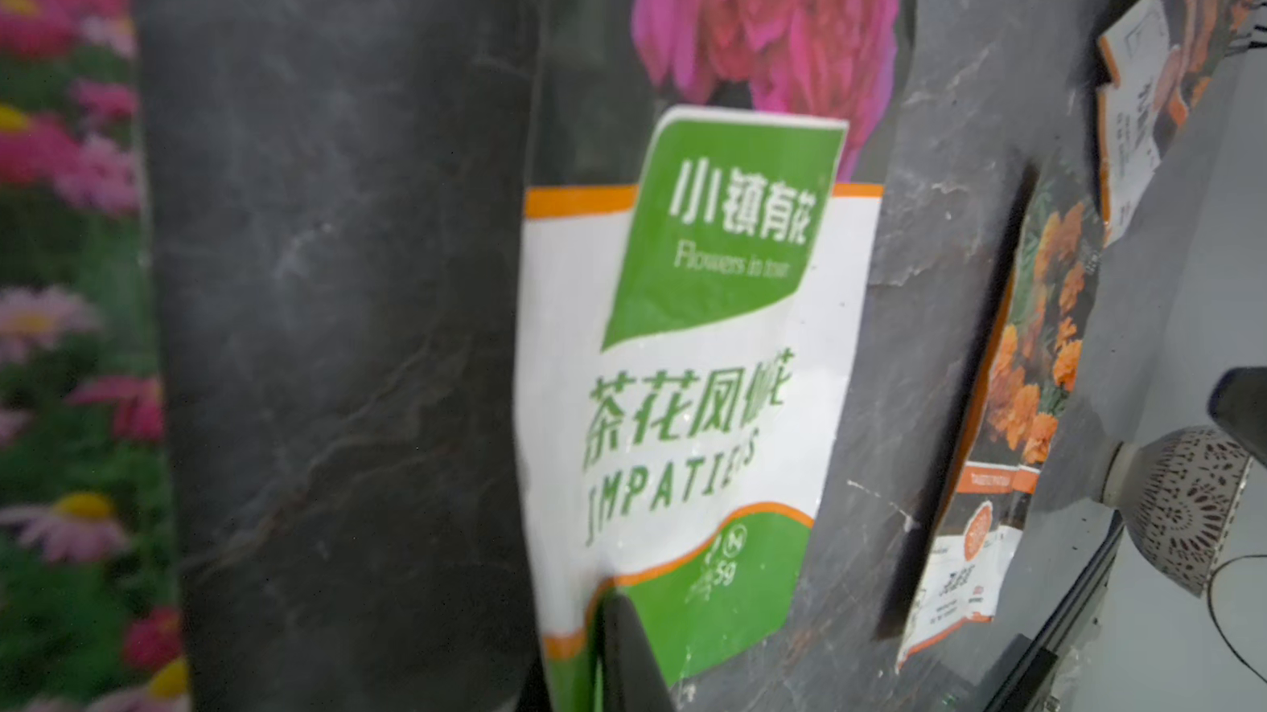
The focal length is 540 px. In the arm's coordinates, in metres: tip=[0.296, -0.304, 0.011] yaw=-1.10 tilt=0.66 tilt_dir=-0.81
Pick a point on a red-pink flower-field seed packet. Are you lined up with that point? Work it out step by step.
Red-pink flower-field seed packet: pixel (730, 14)
Going straight down, the gripper lands at: (578, 597)
Gap right in the picture ~ 0.018 m
Gap up in the picture ~ 0.090 m
Picture right, in the arm's axes = (cos(yaw), sin(yaw)) = (cos(-1.10), sin(-1.10)) = (0.454, -0.891)
Picture up, in the arm's axes = (-sin(yaw), cos(yaw)) = (0.891, 0.454)
Move = gap right * picture right + gap up * picture up = 0.018 * (0.454, -0.891) + 0.090 * (0.891, 0.454) = (0.088, 0.025) m
Goal = tip + move = (0.296, -0.304) + (0.088, 0.025) = (0.384, -0.279) m
Distance to move = sqrt(0.088**2 + 0.025**2) = 0.091 m
Lined up (within 0.02 m)? 0.091 >= 0.02, so no
